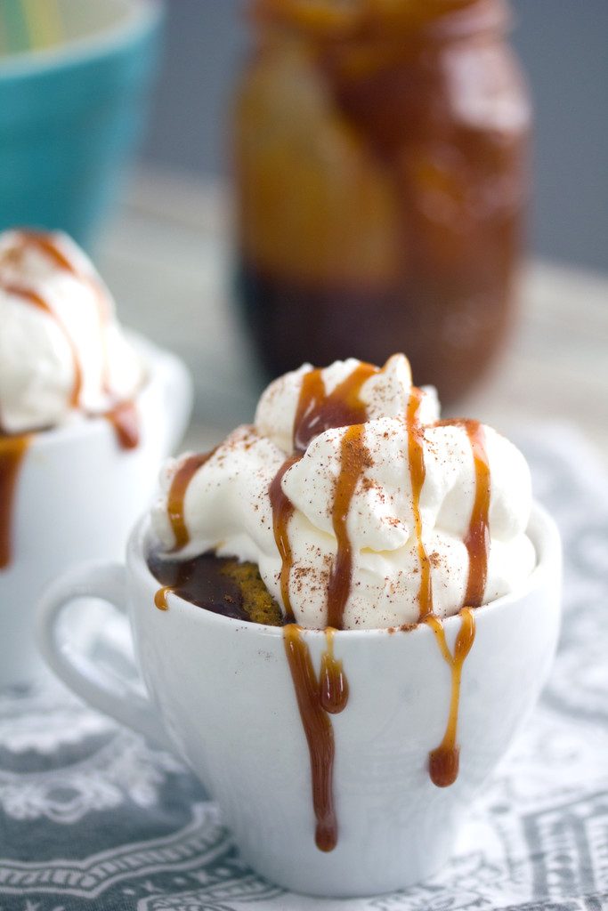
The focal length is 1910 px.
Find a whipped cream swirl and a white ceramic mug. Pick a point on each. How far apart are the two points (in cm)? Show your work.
Whipped cream swirl: pixel (357, 499), depth ≈ 37.7 cm
White ceramic mug: pixel (374, 729), depth ≈ 37.9 cm
Difference in the image plane ≈ 4.6 cm
Depth difference = 37.9 - 37.7 = 0.2 cm
Total distance = √(difference in the image plane² + depth difference²) = √(4.6² + 0.2²) = 4.6 cm
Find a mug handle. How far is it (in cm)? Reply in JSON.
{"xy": [82, 665], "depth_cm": 43.4}
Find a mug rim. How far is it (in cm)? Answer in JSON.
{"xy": [535, 580], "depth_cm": 38.8}
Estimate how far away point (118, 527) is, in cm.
49.1
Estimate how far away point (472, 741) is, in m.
0.39
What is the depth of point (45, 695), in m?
0.49
